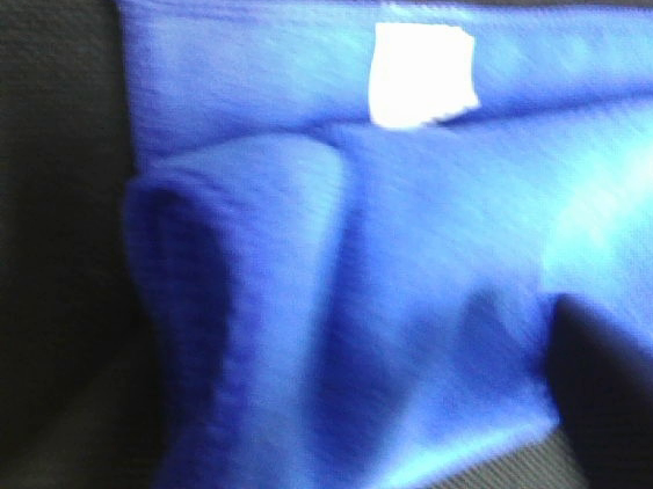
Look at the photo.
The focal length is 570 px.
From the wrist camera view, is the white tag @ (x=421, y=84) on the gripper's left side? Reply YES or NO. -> NO
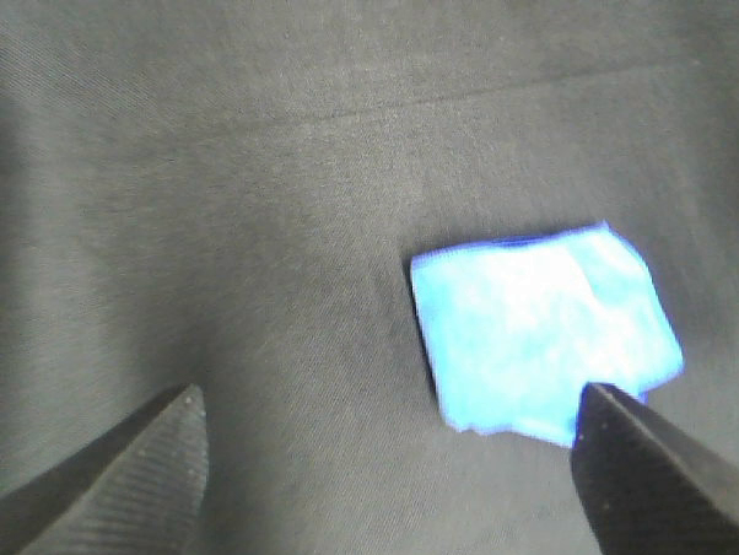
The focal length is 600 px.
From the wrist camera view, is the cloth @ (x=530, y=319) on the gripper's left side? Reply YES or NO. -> NO
